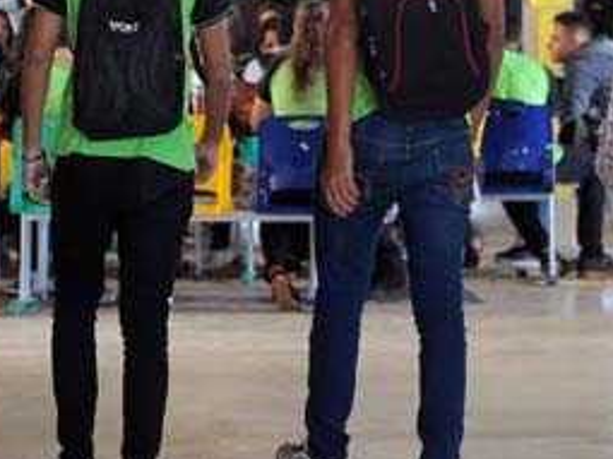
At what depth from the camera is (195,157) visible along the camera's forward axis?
585cm

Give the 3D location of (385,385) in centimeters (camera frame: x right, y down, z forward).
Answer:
(25, 49, 783)

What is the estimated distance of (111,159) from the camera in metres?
5.69

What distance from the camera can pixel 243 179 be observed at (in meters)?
10.7

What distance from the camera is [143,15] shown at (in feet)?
18.7

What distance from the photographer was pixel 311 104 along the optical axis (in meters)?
9.89

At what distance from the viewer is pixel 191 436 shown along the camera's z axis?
699cm

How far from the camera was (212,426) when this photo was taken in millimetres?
7165

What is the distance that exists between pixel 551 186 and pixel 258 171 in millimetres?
1267

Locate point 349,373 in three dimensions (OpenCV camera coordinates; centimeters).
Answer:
(10, 34, 589)

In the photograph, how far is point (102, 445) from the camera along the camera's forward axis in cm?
683

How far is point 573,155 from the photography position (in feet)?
36.9

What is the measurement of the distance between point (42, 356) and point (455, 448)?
3230 millimetres

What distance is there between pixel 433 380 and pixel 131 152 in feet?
2.87

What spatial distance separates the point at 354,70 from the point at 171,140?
1.59 ft

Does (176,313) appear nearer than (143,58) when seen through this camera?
No

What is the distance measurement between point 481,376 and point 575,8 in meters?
6.08

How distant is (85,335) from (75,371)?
9 cm

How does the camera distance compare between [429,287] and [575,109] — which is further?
[575,109]

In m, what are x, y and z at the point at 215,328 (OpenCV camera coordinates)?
(-0.35, 0.38, 9.45)
